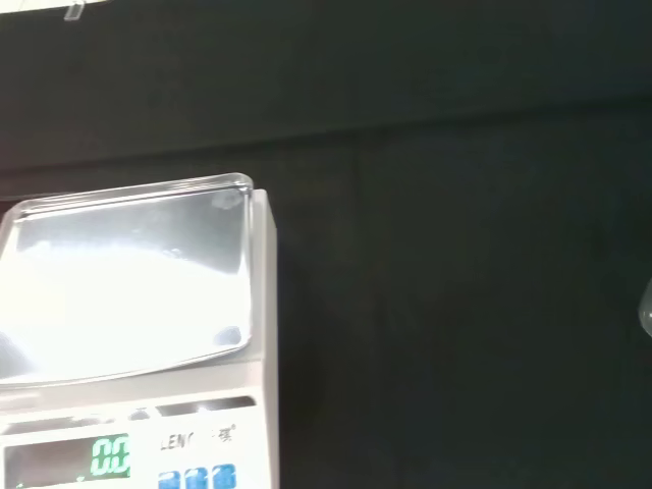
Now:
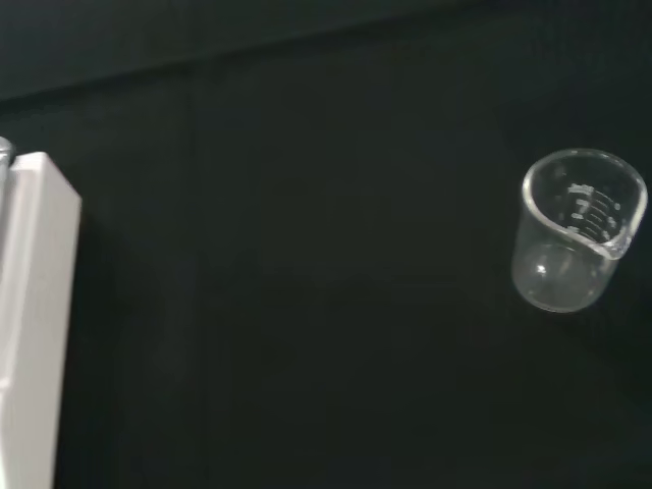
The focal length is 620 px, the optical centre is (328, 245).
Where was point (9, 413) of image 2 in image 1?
[264, 378]
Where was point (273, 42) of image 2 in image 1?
[419, 120]
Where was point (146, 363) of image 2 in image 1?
[340, 358]
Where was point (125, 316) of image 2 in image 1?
[320, 322]
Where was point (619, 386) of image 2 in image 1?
out of view
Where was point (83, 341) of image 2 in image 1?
[287, 338]
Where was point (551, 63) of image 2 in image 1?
out of view
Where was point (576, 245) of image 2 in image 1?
out of view
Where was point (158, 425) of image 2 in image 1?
[356, 405]
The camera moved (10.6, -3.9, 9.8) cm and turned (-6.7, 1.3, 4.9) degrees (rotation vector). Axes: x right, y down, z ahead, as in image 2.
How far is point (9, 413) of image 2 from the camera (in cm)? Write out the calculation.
Same point in image 1: (264, 378)
Lens distortion: small
With the camera's turn undone = (264, 378) rotated by (6.7, -1.3, -4.9) degrees = (259, 309)
Disparity in x = 259 − 9 = 250 px
Pixels from centre = 259 − 328 = -69 px
Depth = (focal length × move right − pixels from centre × move ahead) ÷ disparity = (620 × 10.6 − (-69) × 9.8) ÷ 250 = (6572 − (-676.2)) ÷ 250 = 7248.2 ÷ 250 = 29.0 cm
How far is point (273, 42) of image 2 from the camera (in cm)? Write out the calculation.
Same point in image 1: (419, 120)
Lens distortion: small
With the camera's turn undone = (419, 120) rotated by (6.7, -1.3, -4.9) degrees = (393, 36)
Disparity in x = 393 − 273 = 120 px
Pixels from centre = 393 − 328 = 65 px
Depth = (focal length × move right − pixels from centre × move ahead) ÷ disparity = (620 × 10.6 − 65 × 9.8) ÷ 120 = (6572 − 637) ÷ 120 = 5935 ÷ 120 = 49.5 cm
